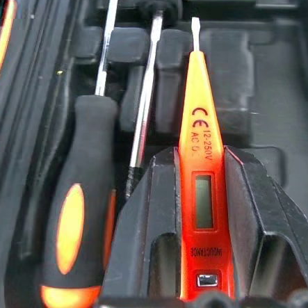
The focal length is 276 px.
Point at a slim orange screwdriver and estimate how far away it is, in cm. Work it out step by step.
Location: (200, 149)
Opposite edges: (179, 158), (224, 158)
Size in the image = 224 - 179 = 45 px
Physical size ~ 1.5 cm
Distance = focal length * physical size / size in the image = 276 * 1.5 / 45 = 9.2 cm
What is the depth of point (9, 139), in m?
0.11
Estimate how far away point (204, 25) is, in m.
0.15
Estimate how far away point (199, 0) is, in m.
0.14
